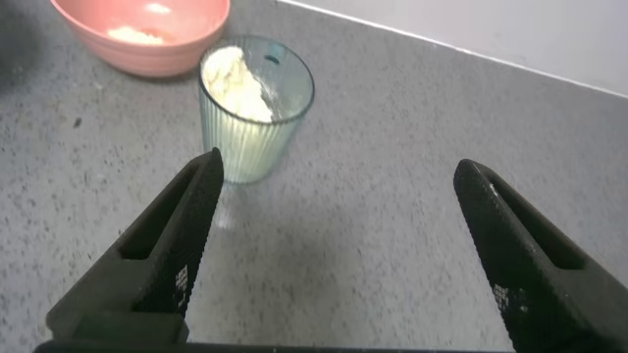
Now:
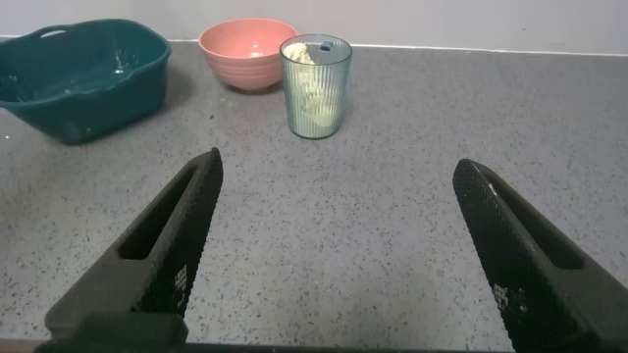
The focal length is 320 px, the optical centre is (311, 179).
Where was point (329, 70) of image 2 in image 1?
[277, 126]
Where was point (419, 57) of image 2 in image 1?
[381, 44]
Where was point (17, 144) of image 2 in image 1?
out of view
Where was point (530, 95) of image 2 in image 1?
[487, 128]
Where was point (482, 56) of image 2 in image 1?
[447, 55]
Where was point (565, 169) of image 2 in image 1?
hidden
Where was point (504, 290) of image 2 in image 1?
on the gripper
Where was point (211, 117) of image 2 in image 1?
[76, 123]
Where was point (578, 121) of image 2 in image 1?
[524, 171]
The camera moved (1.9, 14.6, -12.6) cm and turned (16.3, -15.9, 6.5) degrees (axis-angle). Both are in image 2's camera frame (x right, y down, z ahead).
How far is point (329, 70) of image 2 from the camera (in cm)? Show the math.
Same point in image 1: (277, 126)
Lens distortion: small
Corrected for the turn = (277, 126) rotated by (-16.3, 15.9, -6.5) degrees = (366, 217)
Shift in y = 217 - 70 = 147 px
Pixels from centre = 217 - 179 = 38 px
Depth = (focal length * move down - pixels from centre * move ahead) / shift = (320 * 14.6 - 38 * (-12.6)) / 147 = (4672 - (-478.8)) / 147 = 5150.8 / 147 = 35.0 cm
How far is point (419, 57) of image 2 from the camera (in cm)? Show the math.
Same point in image 1: (381, 44)
Lens distortion: small
Corrected for the turn = (381, 44) rotated by (-16.3, 15.9, -6.5) degrees = (461, 123)
Shift in y = 123 - 57 = 66 px
Pixels from centre = 123 - 179 = -56 px
Depth = (focal length * move down - pixels from centre * move ahead) / shift = (320 * 14.6 - (-56) * (-12.6)) / 66 = (4672 - 705.6) / 66 = 3966.4 / 66 = 60.1 cm
